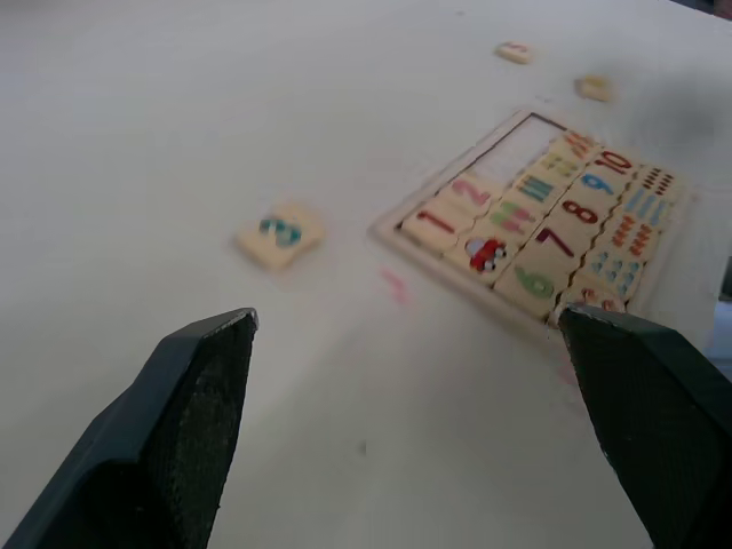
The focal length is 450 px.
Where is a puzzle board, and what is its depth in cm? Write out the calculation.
Position in the image: (544, 220)
Edge pixels: (435, 176), (657, 278)
Span in pixels = sqrt((657 - 435)**2 + (278 - 176)**2) = 244 px
True span ~ 13.2 cm
Distance = focal length * true span / span in pixels = 450 * 13.2 / 244 = 24.3 cm
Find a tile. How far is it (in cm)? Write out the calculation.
Position in the image: (436, 223)
Edge pixels: (416, 210), (458, 238)
Span in pixels = sqrt((458 - 416)**2 + (238 - 210)**2) = 50 px
True span ~ 2.7 cm
Distance = focal length * true span / span in pixels = 450 * 2.7 / 50 = 24.3 cm
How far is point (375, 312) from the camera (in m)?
0.194
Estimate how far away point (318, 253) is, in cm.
21.0
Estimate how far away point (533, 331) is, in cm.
20.0
